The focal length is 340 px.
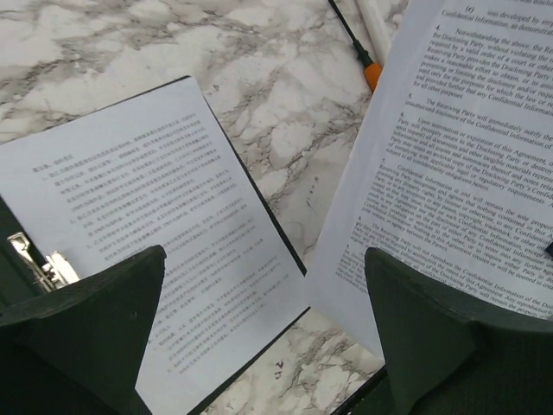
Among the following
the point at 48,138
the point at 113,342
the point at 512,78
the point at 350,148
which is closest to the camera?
the point at 113,342

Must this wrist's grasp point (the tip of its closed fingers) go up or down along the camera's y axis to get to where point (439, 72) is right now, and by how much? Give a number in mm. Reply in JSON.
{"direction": "up", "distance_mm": 108}

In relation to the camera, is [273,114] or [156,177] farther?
[273,114]

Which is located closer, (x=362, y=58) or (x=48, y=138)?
(x=48, y=138)

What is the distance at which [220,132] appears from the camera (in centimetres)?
38.4

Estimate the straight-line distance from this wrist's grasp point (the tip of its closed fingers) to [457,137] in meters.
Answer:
0.154

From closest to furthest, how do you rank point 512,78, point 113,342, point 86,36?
point 113,342, point 512,78, point 86,36

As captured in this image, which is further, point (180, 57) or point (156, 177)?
point (180, 57)

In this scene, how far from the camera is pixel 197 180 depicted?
364 millimetres

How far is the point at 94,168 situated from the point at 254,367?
0.266 m

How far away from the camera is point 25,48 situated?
0.995ft

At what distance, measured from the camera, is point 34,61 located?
30.6cm

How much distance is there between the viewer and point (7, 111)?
29.2 centimetres

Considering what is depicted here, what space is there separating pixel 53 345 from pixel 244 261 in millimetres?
305

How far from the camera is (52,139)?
0.304 m

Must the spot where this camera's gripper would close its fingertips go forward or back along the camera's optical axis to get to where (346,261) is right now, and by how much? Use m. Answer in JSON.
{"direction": "forward", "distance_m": 0.125}

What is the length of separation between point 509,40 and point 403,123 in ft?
0.237

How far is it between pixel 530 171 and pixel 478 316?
17.1cm

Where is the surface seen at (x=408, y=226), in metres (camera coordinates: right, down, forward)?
(0.092, 0.010, 0.242)

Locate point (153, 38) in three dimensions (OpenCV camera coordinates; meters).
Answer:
(-0.135, -0.186, 0.360)

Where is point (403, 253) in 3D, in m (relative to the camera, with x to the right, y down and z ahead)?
(0.091, 0.031, 0.246)

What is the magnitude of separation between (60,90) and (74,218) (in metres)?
0.121

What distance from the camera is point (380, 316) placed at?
127 millimetres

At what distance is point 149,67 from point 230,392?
0.357 m

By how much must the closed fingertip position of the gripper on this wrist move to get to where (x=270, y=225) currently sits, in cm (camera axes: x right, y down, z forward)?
(-0.3, -0.3, 25.3)

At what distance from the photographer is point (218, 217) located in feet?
1.215

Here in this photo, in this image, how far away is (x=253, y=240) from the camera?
0.388 meters
